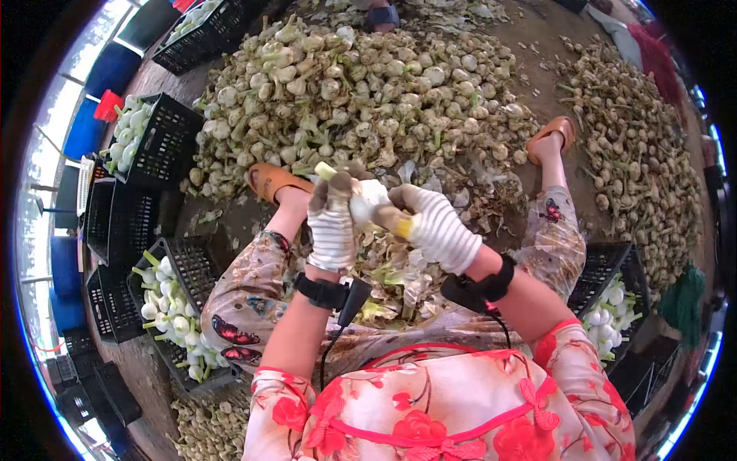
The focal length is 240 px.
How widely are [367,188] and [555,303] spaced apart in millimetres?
289

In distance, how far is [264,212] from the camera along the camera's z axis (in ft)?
2.280

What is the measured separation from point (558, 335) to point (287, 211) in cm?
60.0

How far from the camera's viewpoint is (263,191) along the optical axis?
1.995 feet

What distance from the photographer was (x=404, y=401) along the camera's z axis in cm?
19.0

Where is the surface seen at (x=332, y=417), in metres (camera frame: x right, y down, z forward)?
(-0.041, 0.169, 0.182)

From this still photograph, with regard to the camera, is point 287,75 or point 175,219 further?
point 175,219

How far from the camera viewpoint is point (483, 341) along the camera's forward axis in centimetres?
32.1

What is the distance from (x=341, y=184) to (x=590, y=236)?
87.7cm

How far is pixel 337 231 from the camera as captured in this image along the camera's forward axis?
271mm

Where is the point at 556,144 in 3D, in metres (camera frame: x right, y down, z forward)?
(0.547, -0.298, 0.503)

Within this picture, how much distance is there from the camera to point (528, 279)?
24.4 centimetres

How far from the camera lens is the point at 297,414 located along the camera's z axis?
201mm

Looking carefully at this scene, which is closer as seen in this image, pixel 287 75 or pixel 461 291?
pixel 461 291

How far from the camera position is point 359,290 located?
33.0 cm

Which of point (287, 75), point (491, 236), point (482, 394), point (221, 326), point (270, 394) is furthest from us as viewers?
point (491, 236)

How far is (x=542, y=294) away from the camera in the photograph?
237 mm

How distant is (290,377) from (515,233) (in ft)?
2.197

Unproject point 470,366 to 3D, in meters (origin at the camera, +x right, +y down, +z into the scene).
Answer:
(0.100, 0.127, 0.206)

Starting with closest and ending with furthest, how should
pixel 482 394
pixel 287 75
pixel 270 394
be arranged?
pixel 482 394 < pixel 270 394 < pixel 287 75

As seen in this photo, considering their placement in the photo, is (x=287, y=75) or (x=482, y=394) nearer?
(x=482, y=394)

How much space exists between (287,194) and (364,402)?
528 millimetres

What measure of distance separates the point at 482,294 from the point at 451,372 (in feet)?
0.355
